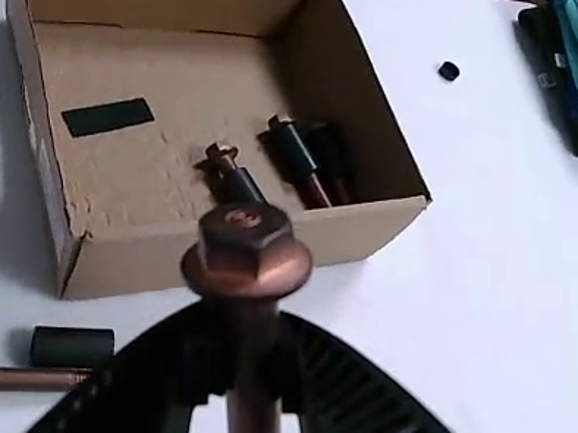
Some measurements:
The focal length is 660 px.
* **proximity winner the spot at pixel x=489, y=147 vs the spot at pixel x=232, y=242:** The spot at pixel x=232, y=242.
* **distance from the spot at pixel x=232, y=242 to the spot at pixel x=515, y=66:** 55.2 cm.
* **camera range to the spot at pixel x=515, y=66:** 59.8 cm.
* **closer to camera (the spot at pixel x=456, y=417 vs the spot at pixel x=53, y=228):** The spot at pixel x=53, y=228.
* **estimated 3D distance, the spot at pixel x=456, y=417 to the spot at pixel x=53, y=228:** 23.7 cm.
